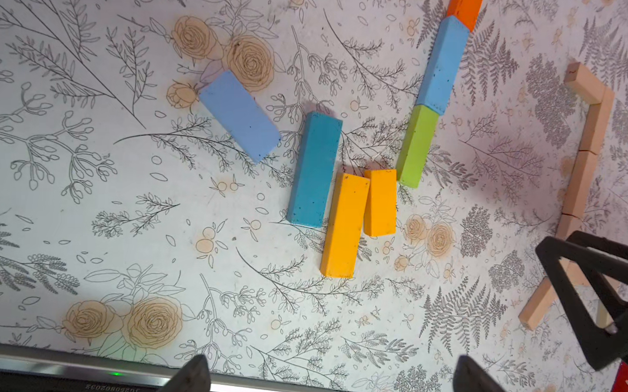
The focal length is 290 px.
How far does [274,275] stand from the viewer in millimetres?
258

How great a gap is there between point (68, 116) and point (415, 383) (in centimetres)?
40.0

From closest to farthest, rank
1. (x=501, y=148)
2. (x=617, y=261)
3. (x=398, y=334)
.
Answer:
(x=617, y=261), (x=398, y=334), (x=501, y=148)

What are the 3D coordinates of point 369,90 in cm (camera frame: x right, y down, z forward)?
(5.2, -9.2, 27.1)

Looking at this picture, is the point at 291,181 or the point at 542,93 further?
the point at 542,93

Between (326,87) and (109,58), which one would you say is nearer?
(109,58)

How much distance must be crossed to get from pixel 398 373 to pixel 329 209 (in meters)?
0.203

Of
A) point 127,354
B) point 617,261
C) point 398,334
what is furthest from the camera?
point 398,334

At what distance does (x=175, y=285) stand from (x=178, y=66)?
151mm

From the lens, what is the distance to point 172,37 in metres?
0.212

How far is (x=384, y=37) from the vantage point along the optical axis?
0.886 feet

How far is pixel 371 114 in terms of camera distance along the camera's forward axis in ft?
0.900

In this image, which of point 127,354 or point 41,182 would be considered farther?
point 127,354

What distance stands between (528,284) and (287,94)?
412mm

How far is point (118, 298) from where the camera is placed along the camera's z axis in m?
0.217

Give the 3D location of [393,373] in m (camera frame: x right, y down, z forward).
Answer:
(0.090, 0.187, 0.319)

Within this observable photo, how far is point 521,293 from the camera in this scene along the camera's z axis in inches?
15.36

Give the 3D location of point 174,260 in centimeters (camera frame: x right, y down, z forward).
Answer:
(-10.5, 4.6, 22.8)

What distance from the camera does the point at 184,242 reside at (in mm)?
229

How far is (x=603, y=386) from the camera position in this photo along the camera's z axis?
0.520 metres

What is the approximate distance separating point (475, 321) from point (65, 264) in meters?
0.420

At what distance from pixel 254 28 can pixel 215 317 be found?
217 millimetres

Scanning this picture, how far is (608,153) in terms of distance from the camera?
1.425 ft
